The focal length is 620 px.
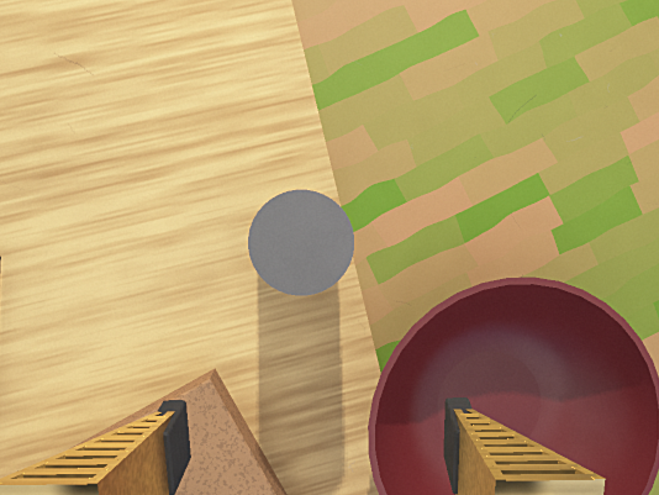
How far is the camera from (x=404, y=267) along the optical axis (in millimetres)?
299

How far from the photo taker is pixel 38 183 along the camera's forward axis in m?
0.284

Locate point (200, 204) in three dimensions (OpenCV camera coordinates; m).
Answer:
(-0.060, -0.020, 0.289)

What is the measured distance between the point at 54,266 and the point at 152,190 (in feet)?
0.182

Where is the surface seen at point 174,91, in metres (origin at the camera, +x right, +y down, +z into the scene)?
(-0.071, -0.071, 0.287)

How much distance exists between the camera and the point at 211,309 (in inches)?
11.46

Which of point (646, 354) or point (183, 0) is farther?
point (183, 0)

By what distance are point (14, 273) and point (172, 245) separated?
71mm

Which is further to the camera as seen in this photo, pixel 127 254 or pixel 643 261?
pixel 643 261

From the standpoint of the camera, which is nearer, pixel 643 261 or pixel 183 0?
pixel 183 0

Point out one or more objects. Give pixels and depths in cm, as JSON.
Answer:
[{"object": "bowl", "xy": [525, 383], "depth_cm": 29.9}, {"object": "cylinder", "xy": [301, 242], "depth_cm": 21.9}]

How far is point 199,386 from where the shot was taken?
0.885 feet

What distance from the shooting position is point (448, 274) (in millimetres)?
301

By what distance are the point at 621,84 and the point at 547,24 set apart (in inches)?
1.91

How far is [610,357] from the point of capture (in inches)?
10.96

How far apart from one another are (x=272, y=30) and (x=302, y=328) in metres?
0.141

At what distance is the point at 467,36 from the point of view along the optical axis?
0.298 metres

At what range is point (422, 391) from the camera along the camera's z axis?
0.968 feet
